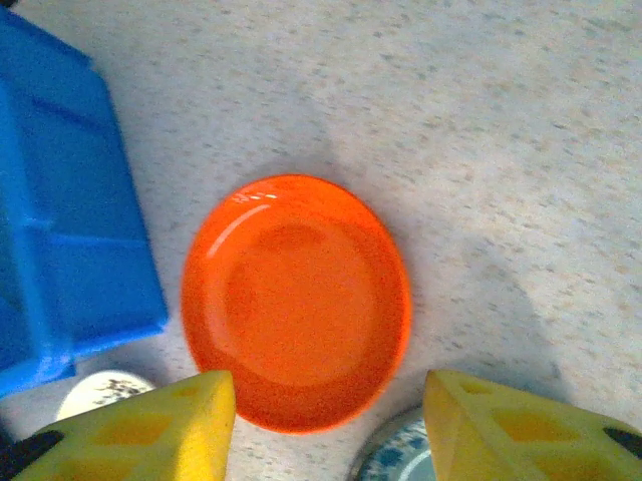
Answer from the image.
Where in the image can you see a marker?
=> I can't find the marker in this picture.
Is an orange plate visible? (yes/no)
=> yes
Checking: how far is pixel x=199, y=423 from my camera right now?
=> 7.0 cm
